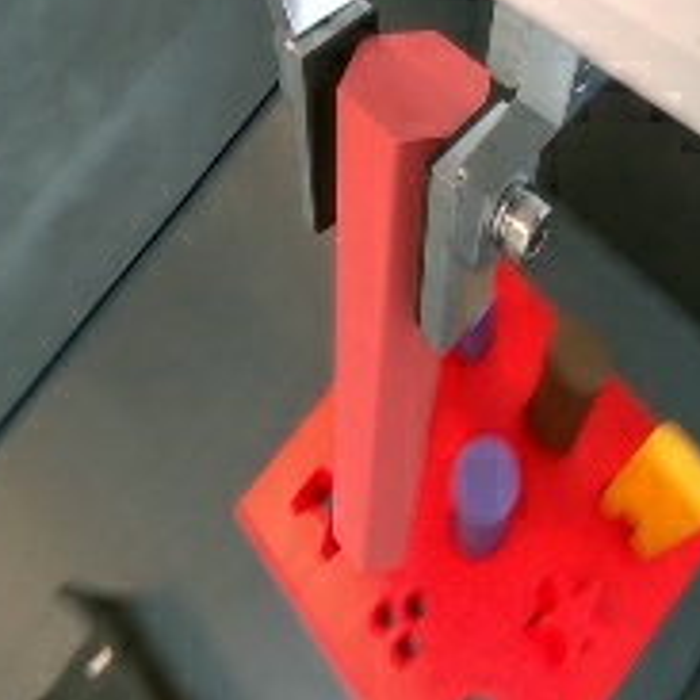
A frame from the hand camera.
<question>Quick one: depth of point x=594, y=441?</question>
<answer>about 38.8 cm</answer>
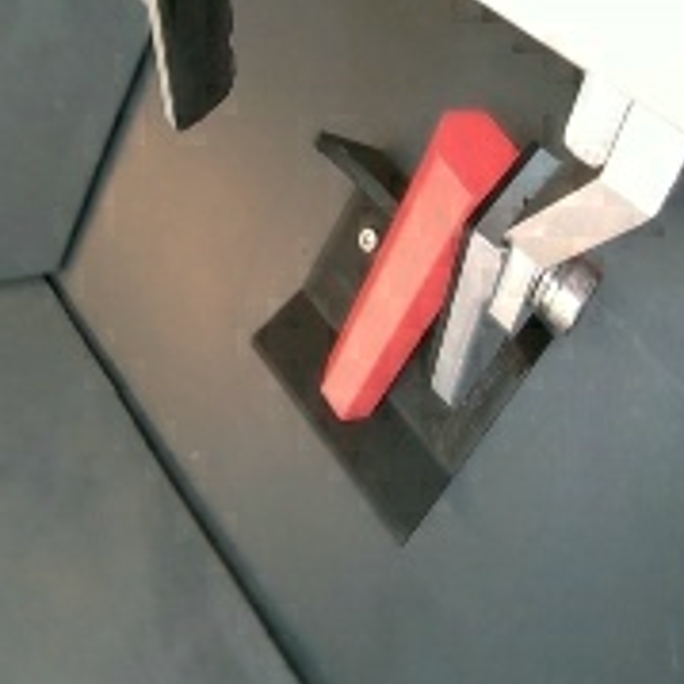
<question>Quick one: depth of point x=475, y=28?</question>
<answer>about 31.0 cm</answer>
